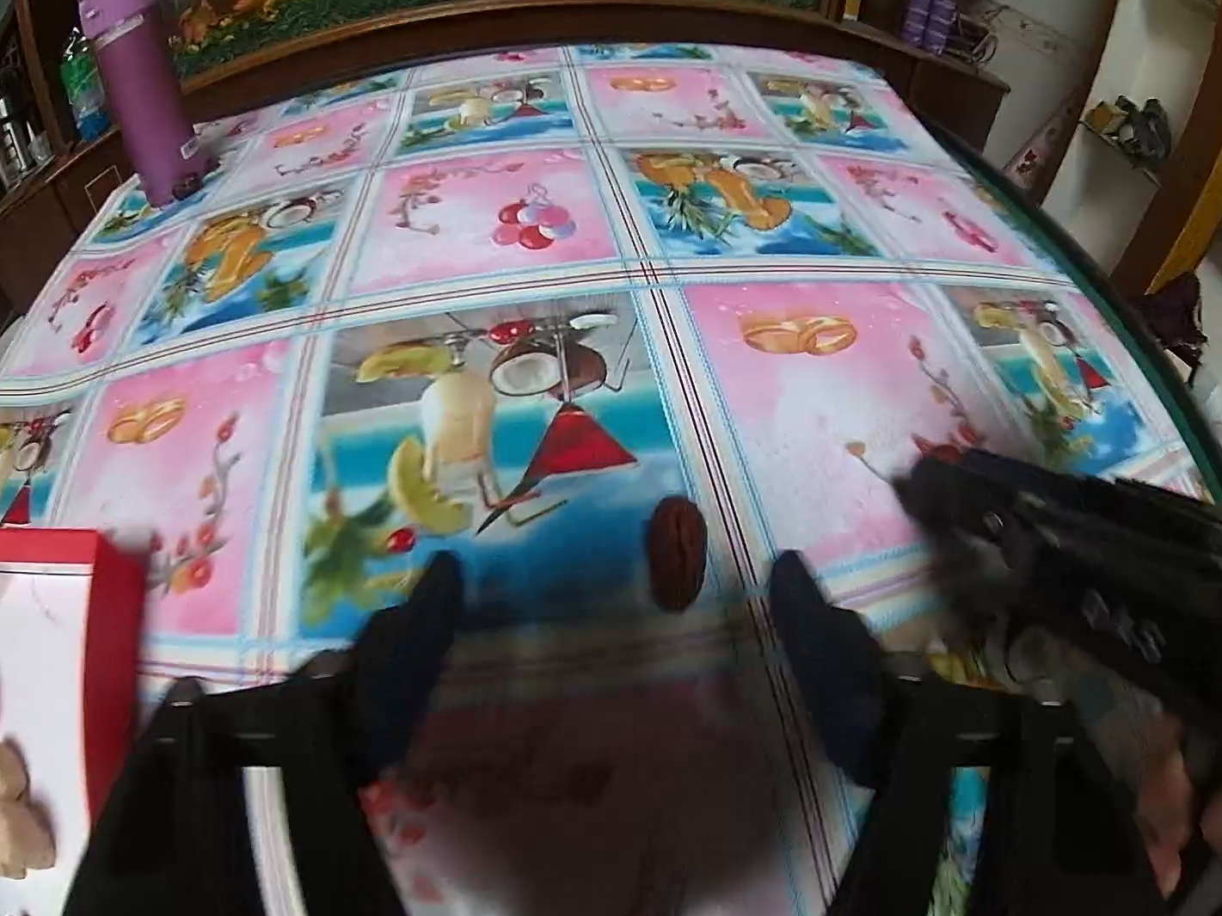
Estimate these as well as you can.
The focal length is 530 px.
(1) Actual length of the brown round fruit at pixel (678, 536), please. Roughly is fine. Don't use digits.
Solution: Three centimetres.
(2) The brown round fruit at pixel (678, 536) — depth? Roughly is fine. Don't use digits.
Solution: Thirteen centimetres.
(3) In this image, is the brown round fruit at pixel (678, 536) narrower than 2.7 centimetres?
Solution: Yes.
